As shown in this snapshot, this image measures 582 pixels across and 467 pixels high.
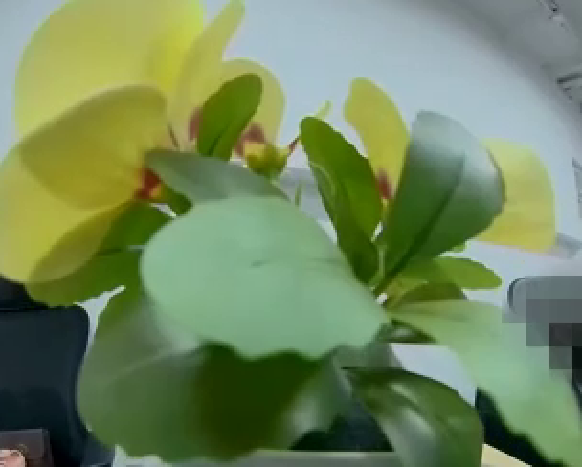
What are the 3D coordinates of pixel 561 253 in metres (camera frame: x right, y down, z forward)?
(2.450, 0.019, 2.094)

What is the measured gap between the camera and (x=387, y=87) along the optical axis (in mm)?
1378

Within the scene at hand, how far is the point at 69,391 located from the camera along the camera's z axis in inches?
29.36

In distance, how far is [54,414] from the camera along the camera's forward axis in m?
0.685

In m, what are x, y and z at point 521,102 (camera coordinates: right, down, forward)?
(1.685, -1.097, 1.869)

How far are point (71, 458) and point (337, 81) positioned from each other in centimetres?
179.9

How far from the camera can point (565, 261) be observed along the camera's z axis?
212.0 centimetres

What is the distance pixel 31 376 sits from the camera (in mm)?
706

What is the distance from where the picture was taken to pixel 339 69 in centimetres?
130.0

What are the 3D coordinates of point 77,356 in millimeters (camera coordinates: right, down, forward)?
(-750, 381, 811)

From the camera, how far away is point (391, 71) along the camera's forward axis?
140.7cm

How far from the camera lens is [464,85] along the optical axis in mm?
1613

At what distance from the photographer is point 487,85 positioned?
5.634ft
